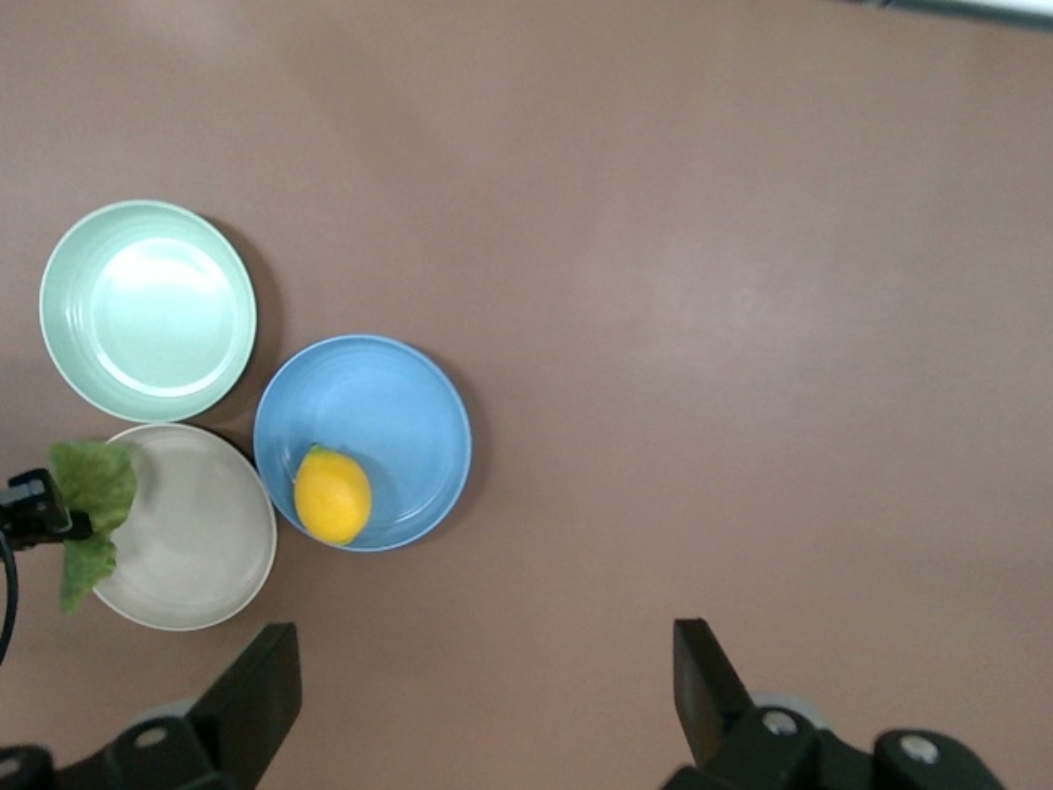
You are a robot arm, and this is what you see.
open gripper how much for the lemon, in millimeters? Just the number.
Answer: 68
What's the camera depth reading for the beige plate at 199,534, in millimeters? Just the number.
Answer: 607
Tell me the distance from the camera to the blue plate at 390,404. In millimeters, please. Just the number.
Answer: 583
How far does the lemon lie from the point of view of this shot, in millimeters? Just the number.
Answer: 535
